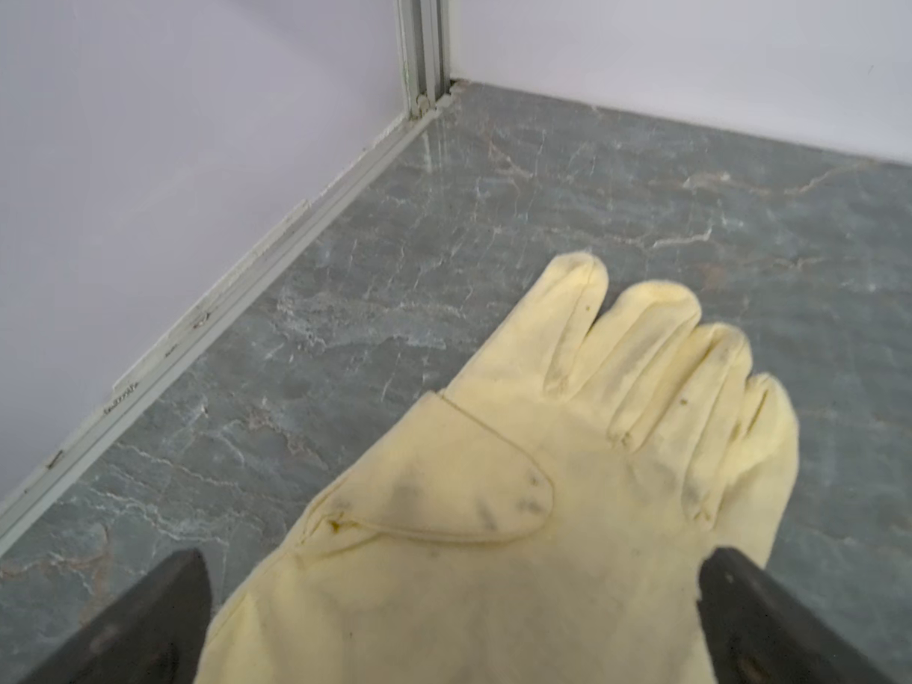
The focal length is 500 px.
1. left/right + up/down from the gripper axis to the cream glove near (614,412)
7.2 centimeters to the right, 5.0 centimeters down
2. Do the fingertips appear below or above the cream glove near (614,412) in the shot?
Below
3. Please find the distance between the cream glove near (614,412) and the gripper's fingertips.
Approximately 13.9 centimeters
